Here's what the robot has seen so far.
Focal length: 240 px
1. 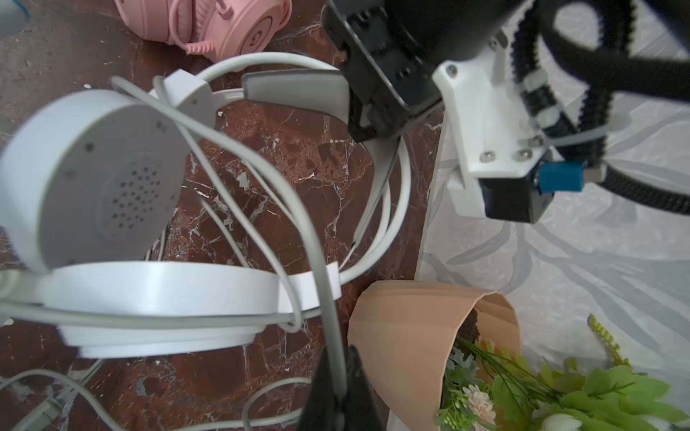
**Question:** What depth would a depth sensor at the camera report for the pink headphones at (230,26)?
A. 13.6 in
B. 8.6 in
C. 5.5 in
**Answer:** B

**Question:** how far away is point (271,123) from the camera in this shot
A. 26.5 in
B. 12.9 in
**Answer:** B

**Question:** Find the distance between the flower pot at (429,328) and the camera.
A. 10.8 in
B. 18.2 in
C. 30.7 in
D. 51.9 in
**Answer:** A

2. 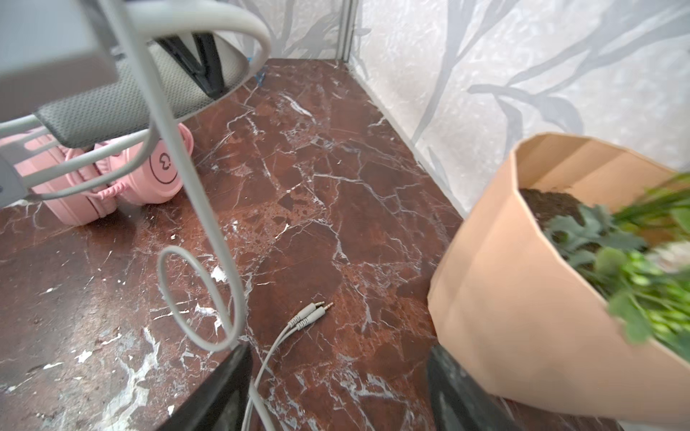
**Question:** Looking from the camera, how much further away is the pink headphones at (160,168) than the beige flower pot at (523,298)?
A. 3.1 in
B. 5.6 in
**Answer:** B

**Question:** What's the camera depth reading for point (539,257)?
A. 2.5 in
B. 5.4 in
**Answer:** B

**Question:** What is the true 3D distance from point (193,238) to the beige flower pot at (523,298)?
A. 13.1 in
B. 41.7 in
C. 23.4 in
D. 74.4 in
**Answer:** A

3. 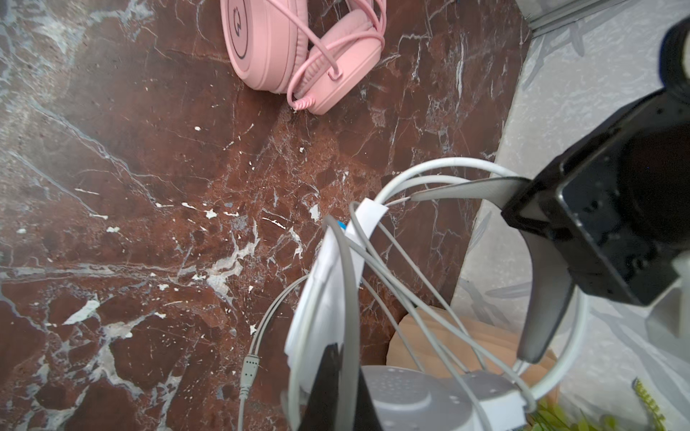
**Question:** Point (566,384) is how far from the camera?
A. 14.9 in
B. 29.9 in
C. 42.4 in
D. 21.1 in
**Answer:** A

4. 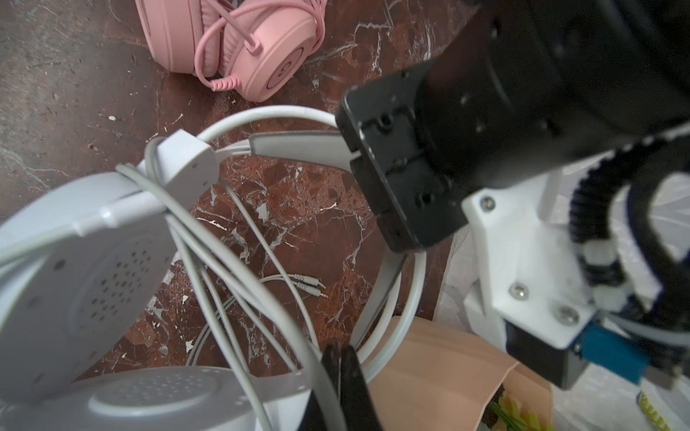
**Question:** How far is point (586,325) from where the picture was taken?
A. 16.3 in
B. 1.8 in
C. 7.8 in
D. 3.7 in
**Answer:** D

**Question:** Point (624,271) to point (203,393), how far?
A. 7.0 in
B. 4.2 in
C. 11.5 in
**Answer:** A

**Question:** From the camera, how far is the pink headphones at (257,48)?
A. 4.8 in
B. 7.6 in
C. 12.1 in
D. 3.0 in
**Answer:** B

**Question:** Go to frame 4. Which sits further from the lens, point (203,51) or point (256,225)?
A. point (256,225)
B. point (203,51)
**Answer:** A

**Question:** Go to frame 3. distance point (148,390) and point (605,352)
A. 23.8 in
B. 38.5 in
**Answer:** A

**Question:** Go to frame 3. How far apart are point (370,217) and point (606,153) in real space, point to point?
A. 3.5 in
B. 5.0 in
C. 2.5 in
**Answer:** B

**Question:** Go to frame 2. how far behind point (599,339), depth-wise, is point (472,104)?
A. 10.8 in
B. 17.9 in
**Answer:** A

